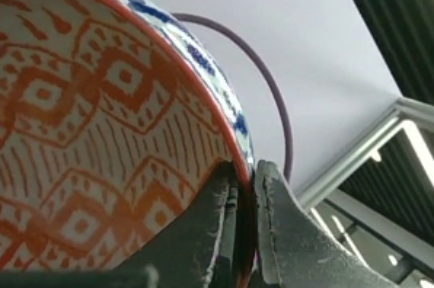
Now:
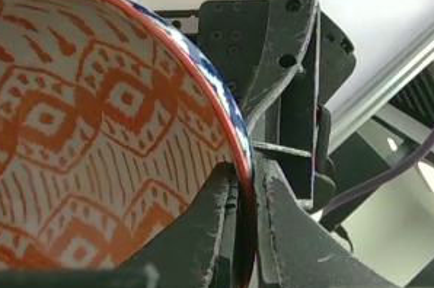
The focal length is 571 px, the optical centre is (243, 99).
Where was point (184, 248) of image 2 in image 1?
on the gripper
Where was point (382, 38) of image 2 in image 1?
[326, 134]
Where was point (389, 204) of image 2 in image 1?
out of view
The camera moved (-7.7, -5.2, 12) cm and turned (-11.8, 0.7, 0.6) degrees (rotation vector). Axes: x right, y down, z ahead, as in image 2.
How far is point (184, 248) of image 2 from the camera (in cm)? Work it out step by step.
Match in image 1: it moves with the camera, so can't triangulate
Depth by eye ~ 8.8 cm
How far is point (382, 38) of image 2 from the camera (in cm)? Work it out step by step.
Match in image 1: (326, 134)
Lens distortion: small
Corrected for the turn = (326, 134) rotated by (11.8, -0.7, -0.6) degrees = (319, 15)
Disparity in x = 319 - 382 = -63 px
Pixels from centre = 319 - 243 = 76 px
Depth = (focal length * move right - pixels from centre * move ahead) / disparity = (571 * (-7.7) - 76 * 12) / (-63) = (-4396.7 - 912) / (-63) = -5308.7 / (-63) = 84.3 cm
